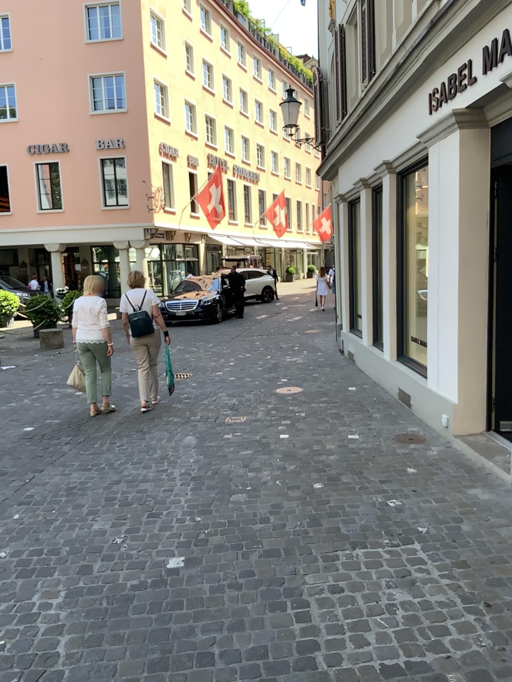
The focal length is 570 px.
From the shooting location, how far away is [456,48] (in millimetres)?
4281

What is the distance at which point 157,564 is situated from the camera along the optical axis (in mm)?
3092

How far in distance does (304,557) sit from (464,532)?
0.92 meters

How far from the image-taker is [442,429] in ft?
16.4

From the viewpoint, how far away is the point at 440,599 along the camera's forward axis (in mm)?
2613

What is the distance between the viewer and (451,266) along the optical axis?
4.75m

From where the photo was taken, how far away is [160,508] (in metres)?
3.81

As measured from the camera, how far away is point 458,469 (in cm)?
414

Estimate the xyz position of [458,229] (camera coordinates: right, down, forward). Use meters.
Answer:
(1.62, -0.89, 4.60)

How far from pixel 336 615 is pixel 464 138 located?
3.61m

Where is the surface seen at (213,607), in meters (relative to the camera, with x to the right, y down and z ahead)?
(-0.20, 1.26, 2.67)

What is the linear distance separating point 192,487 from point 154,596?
1.36m

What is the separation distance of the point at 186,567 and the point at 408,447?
2.32 meters

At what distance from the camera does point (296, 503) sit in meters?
3.75

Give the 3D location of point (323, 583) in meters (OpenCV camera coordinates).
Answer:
(0.32, 1.20, 2.80)

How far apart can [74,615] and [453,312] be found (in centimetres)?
357

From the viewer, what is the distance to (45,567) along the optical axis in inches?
124
